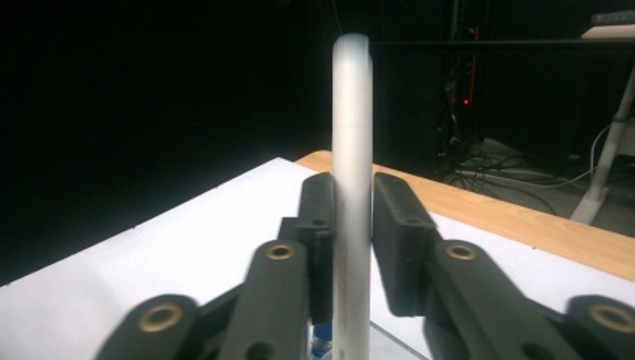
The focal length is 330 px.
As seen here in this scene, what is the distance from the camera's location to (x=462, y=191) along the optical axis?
444 mm

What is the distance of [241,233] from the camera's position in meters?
0.392

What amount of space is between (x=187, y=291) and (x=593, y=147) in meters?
1.674

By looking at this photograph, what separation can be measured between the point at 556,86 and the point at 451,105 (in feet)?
1.450

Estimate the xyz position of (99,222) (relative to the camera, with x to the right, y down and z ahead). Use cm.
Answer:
(-37.3, 7.4, 55.4)

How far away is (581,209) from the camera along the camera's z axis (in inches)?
52.27

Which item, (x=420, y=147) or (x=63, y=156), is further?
(x=420, y=147)

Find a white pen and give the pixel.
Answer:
(352, 141)

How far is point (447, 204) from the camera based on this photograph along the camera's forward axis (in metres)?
0.421

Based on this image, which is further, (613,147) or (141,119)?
(613,147)

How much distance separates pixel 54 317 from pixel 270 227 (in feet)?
0.730

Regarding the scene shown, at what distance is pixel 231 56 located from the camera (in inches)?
29.74

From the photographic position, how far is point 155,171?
2.056ft

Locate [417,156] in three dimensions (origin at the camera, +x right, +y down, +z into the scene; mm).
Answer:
(483, -111, 1579)

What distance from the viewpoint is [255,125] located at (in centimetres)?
83.5

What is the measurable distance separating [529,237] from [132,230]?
47.4 cm

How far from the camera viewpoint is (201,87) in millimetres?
697

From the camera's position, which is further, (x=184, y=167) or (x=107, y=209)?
(x=184, y=167)
